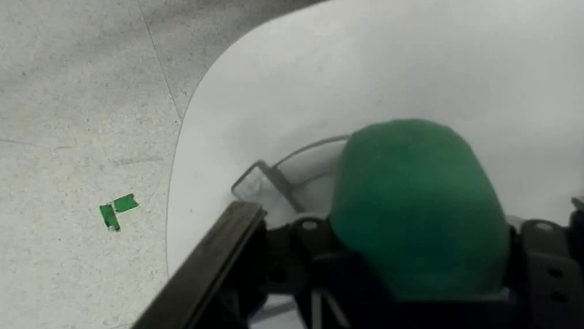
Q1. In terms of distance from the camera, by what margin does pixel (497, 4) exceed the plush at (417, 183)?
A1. 4.9 centimetres

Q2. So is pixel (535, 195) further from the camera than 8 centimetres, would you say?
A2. Yes

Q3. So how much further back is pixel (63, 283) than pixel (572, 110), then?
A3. 61.8 centimetres

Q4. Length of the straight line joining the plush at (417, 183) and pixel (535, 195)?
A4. 9.0 centimetres

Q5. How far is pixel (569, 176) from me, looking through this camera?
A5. 17.8 centimetres

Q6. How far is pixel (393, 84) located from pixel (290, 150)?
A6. 5.8 centimetres

